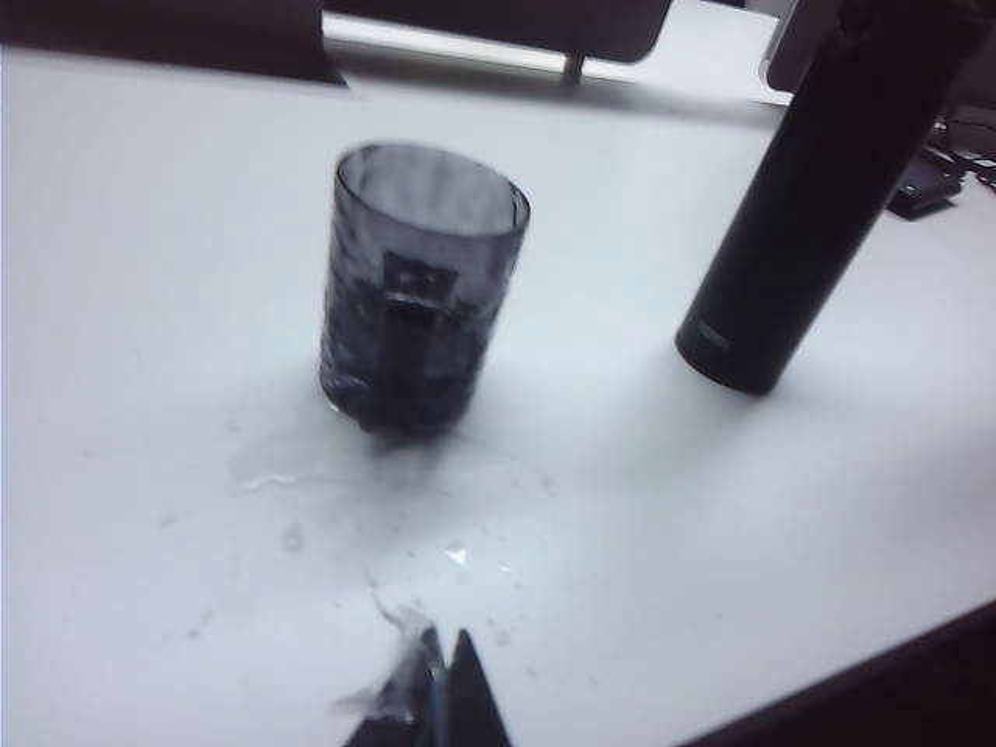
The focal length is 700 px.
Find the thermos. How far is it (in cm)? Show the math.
Position in the image: (817, 187)
Edge pixels: (771, 144), (881, 211)
Size in pixels = √((881 - 771)² + (211 - 144)²) = 129 px
Physical size ≈ 6.3 cm
Depth = focal length × physical size / size in pixels = 700 × 6.3 / 129 = 34.2 cm
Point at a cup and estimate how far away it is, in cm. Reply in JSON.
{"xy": [422, 288], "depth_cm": 25.7}
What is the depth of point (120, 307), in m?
0.322
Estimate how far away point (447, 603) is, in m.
0.246
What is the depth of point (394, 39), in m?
0.763
